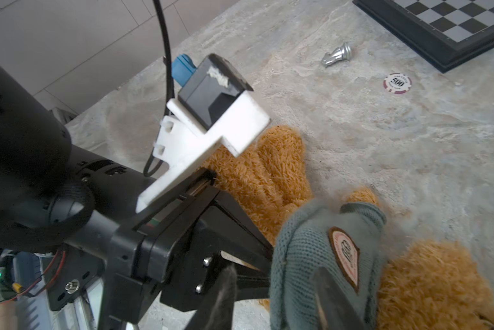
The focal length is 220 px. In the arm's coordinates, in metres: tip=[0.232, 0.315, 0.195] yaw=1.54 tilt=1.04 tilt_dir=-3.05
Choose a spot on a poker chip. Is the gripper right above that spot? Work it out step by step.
Poker chip: pixel (398, 84)
Spot straight below the gripper: (300, 293)
Error right in the image ≈ 0.180 m
Error up in the image ≈ 0.267 m
Image right, in the arm's axes = (cos(yaw), sin(yaw)) = (cos(1.54), sin(1.54)) = (0.031, 1.000)
Image up, in the arm's axes = (-sin(yaw), cos(yaw)) = (-1.000, 0.031)
Move = error right × image right + error up × image up = 0.180 × (0.031, 1.000) + 0.267 × (-1.000, 0.031) = (-0.261, 0.188) m
New position = tip + move = (0.232, 0.315) + (-0.261, 0.188) = (-0.029, 0.503) m
Length of the move = √((-0.261)² + 0.188²) = 0.322 m
Lined up (within 0.02 m)? 0.322 ≥ 0.02, so no
